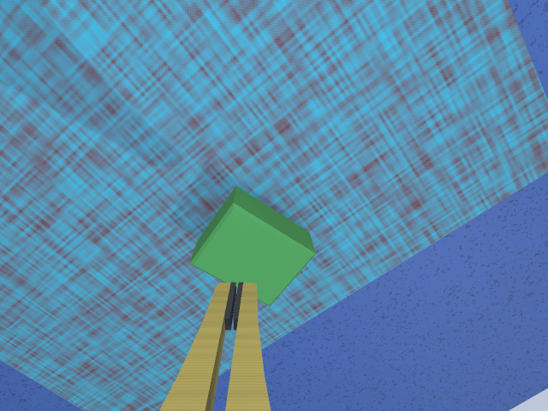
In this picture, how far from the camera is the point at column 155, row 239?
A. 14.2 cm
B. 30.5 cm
A.
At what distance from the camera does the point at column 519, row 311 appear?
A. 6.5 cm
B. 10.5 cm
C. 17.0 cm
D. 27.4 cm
C.
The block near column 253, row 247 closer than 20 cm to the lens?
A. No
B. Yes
B.
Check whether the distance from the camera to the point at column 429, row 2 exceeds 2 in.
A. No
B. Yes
B.
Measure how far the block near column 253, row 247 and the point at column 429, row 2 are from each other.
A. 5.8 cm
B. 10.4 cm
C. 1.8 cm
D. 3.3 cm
B.
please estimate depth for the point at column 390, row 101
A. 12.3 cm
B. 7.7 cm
A.
